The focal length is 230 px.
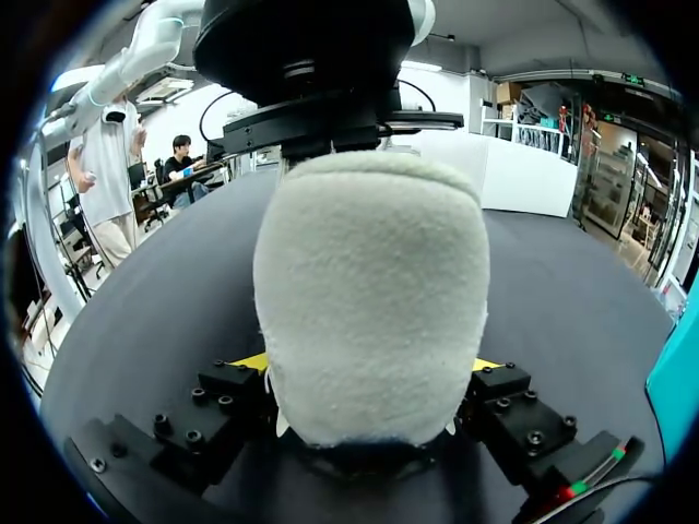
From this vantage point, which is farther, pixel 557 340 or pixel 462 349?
pixel 557 340

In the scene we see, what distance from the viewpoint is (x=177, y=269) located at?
0.22m

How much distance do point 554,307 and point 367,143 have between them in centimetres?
21.8

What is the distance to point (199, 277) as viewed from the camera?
0.668ft

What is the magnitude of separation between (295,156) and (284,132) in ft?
0.05

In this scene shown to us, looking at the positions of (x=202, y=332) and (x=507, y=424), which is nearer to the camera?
(x=507, y=424)

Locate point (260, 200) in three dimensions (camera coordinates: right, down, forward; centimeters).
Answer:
(-22.1, -14.4, 43.0)

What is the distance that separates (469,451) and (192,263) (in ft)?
1.06

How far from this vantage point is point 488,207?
1.271 feet

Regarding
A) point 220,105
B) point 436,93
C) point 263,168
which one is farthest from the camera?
point 436,93

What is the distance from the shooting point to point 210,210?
1.336 feet

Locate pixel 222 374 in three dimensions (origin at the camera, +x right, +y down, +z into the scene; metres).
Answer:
(-0.051, 0.038, 0.063)

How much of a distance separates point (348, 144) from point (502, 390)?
0.13m

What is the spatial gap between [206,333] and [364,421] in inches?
6.07

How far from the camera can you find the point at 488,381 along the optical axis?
0.07 metres

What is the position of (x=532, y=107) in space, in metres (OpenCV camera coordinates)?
(2.450, -2.380, 2.057)

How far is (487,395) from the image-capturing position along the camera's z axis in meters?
0.06

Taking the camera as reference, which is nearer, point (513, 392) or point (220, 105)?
point (513, 392)

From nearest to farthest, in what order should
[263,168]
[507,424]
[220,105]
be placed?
1. [507,424]
2. [263,168]
3. [220,105]

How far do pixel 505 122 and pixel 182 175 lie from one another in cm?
472.9

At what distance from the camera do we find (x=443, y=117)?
0.10 meters

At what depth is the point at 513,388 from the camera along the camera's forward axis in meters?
0.06

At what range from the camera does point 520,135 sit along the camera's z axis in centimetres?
259.5
